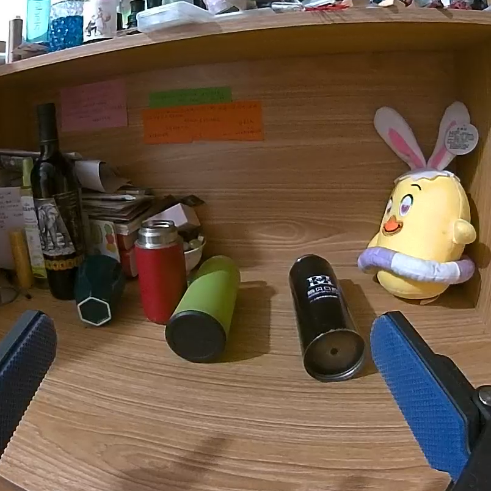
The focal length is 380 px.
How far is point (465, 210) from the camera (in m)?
0.395
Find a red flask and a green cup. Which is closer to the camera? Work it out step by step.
Red flask: pixel (159, 270), depth ≈ 44.3 cm
Green cup: pixel (204, 307), depth ≈ 38.0 cm
Depths: 38.0 < 44.3
Answer: green cup
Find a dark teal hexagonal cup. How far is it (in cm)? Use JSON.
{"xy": [98, 289], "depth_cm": 46.0}
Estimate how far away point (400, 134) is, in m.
0.493
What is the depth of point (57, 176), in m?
0.502
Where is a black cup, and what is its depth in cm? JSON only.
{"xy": [324, 316], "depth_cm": 34.6}
